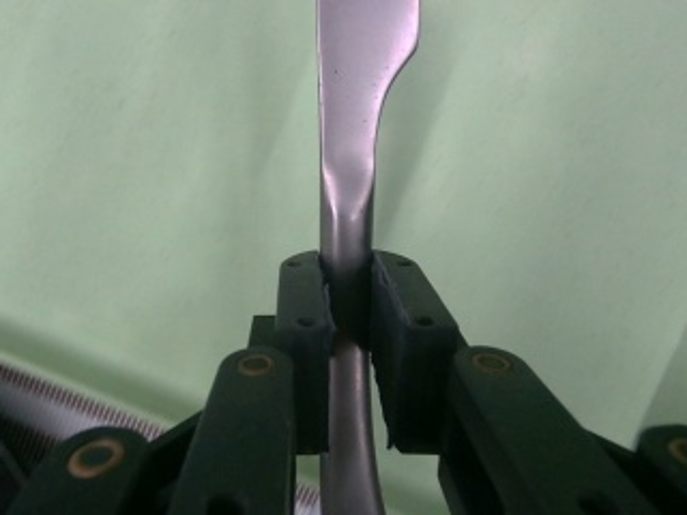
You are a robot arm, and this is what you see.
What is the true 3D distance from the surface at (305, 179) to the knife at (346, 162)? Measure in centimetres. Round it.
Estimated: 6 cm.

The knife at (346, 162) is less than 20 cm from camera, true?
Yes

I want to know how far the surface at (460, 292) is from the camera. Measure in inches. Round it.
6 in, roughly.

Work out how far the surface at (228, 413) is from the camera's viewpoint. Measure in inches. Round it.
Roughly 2 in from the viewpoint.

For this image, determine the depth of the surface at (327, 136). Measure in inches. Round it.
About 4 in.

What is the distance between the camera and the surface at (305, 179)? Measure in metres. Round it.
It's 0.15 m away.

